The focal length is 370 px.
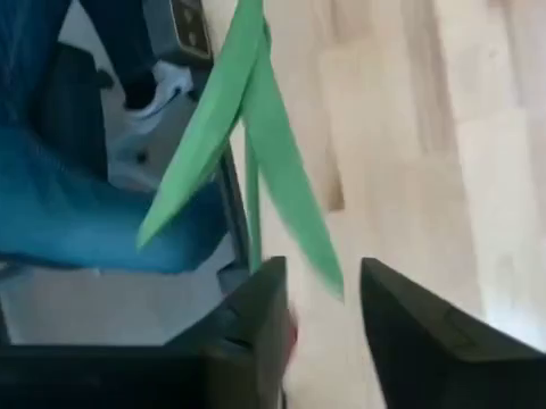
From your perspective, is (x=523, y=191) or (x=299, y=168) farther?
(x=523, y=191)

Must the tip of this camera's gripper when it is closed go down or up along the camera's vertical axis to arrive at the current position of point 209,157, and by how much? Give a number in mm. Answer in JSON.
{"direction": "up", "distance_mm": 36}

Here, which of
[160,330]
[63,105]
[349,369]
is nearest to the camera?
[349,369]

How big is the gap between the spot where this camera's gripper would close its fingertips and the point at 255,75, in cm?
7.0

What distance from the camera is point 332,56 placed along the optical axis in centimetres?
29.6

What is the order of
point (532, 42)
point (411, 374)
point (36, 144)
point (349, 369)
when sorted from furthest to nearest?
point (36, 144), point (349, 369), point (532, 42), point (411, 374)

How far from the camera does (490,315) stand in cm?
28.3

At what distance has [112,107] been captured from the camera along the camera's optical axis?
124.9 cm

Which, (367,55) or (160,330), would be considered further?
(160,330)

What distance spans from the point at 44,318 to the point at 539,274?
6.355ft

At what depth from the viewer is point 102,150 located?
844 millimetres

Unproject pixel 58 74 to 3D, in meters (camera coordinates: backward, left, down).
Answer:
(-0.800, 0.456, -0.277)

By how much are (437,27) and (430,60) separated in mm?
24

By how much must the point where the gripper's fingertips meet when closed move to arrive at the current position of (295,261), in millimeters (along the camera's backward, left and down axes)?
(-223, -4, 33)

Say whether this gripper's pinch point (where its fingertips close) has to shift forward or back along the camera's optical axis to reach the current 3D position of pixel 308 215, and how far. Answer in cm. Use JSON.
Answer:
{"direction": "forward", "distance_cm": 1.9}

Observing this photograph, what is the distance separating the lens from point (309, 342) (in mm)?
338

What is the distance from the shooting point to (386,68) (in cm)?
28.4

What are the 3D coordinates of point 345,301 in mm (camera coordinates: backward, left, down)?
(-321, -64, 86)

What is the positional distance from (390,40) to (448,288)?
20.2 cm

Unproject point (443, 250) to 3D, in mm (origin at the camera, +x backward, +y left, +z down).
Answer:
(-288, -137, 37)

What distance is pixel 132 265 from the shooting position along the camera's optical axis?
0.64 m

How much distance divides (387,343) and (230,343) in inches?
1.59

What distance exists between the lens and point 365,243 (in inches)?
12.14

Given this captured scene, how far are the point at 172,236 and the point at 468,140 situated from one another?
480 millimetres

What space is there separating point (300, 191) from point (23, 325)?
2072 millimetres

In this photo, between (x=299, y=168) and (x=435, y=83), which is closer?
(x=299, y=168)

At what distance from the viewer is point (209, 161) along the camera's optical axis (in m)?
0.14
